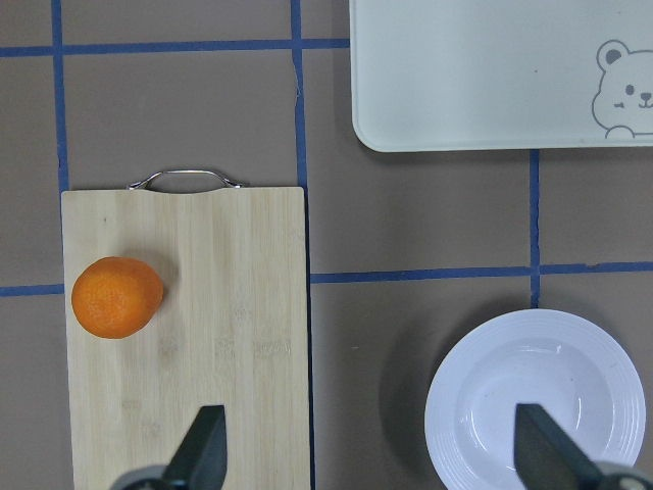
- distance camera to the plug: not in this picture
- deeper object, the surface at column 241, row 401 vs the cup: cup not found
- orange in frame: yes
